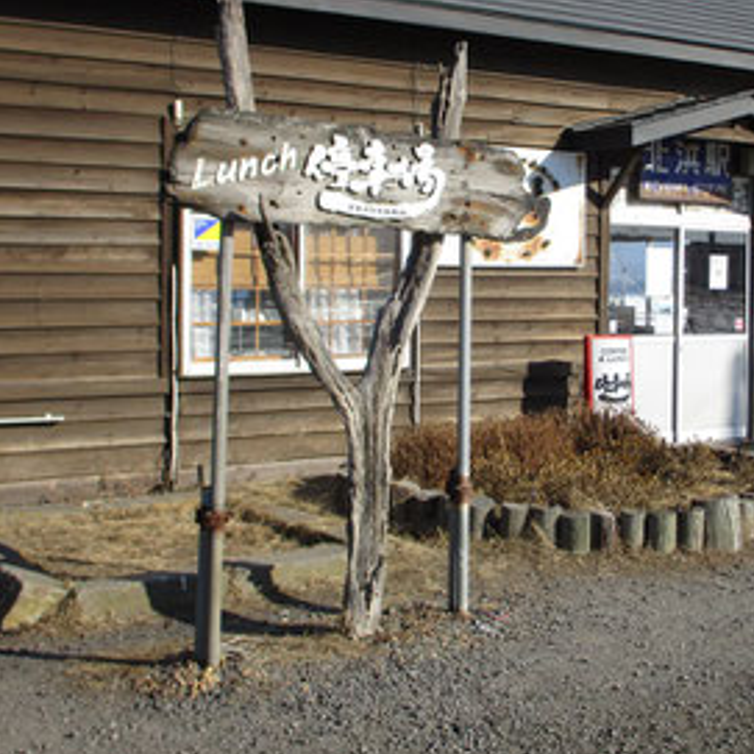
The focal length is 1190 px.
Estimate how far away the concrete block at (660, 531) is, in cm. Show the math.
Endpoints: (661, 509), (661, 553)
Physical span ≈ 27.7 cm
Span in pixels = 553 − 509 = 44 px
Distance = focal length × physical span / span in pixels = 1190 × 27.7 / 44 = 749.2 cm
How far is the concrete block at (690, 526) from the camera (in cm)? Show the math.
Endpoints: (692, 506), (692, 553)
Physical span ≈ 29.8 cm
Span in pixels = 553 − 506 = 47 px
Distance = focal length × physical span / span in pixels = 1190 × 29.8 / 47 = 754.5 cm
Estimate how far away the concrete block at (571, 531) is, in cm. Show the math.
Endpoints: (573, 509), (573, 553)
Physical span ≈ 27.5 cm
Span in pixels = 553 − 509 = 44 px
Distance = focal length × physical span / span in pixels = 1190 × 27.5 / 44 = 743.8 cm
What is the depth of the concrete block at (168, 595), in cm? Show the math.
Endpoints: (144, 583), (196, 583)
Physical span ≈ 26.3 cm
Span in pixels = 196 − 144 = 52 px
Distance = focal length × physical span / span in pixels = 1190 × 26.3 / 52 = 601.9 cm
